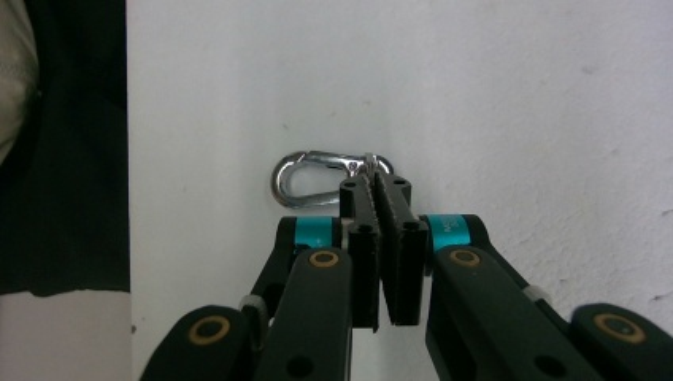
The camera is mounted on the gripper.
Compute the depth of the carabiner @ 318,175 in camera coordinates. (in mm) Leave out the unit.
140
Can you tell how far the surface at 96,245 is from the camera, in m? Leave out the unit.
0.296
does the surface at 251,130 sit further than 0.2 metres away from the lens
No
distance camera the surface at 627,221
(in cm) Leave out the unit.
11.7
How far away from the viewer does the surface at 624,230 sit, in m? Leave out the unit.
0.116
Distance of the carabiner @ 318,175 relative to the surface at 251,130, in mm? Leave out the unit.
36
